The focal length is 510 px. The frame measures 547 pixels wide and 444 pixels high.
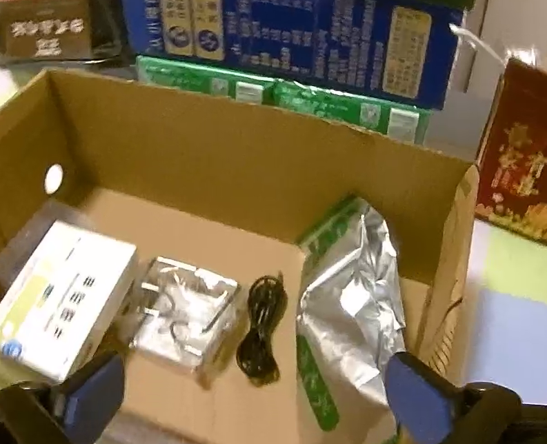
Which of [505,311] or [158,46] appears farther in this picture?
[158,46]

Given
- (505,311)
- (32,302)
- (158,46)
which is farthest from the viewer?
(158,46)

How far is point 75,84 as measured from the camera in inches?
14.75

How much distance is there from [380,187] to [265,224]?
0.111 meters

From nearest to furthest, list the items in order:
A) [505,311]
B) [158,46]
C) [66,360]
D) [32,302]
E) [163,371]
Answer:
1. [66,360]
2. [32,302]
3. [163,371]
4. [505,311]
5. [158,46]

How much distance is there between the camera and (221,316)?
13.81 inches

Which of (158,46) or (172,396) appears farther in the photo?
(158,46)

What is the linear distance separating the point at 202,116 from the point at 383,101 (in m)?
0.146

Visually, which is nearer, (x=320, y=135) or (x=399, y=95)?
(x=320, y=135)

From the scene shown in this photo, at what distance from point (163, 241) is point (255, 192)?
0.091 m

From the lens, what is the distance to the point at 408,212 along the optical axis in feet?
1.133

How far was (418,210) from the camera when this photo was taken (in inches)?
13.40

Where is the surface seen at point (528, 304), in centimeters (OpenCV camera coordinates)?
(20.8, 6.5, 38.1)

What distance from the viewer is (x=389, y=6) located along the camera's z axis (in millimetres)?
339

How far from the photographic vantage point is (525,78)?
0.319m

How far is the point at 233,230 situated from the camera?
0.429 metres

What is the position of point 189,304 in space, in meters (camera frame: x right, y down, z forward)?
(-0.058, 0.057, 0.354)

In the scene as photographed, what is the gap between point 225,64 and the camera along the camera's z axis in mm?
424

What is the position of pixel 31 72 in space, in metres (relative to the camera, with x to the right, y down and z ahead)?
(-0.248, -0.157, 0.478)

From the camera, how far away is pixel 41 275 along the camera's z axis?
0.331 m

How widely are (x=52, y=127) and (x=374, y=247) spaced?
27.7 centimetres

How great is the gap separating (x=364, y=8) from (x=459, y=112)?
9.88 inches

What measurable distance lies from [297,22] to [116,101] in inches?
5.92
